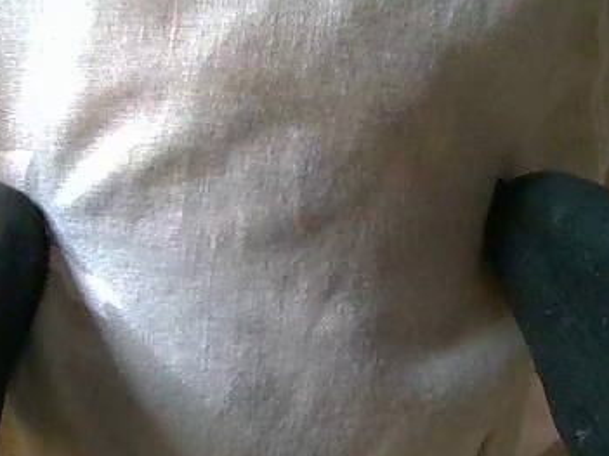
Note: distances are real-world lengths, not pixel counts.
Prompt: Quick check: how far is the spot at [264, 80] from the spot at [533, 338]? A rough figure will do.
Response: Close to 2 inches.

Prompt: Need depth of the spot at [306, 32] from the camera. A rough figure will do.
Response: It's 3 inches away.

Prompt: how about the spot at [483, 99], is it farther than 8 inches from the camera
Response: No

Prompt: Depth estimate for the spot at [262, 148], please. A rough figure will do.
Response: Close to 3 inches.

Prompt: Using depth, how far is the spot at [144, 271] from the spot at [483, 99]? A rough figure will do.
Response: It comes to 2 inches.

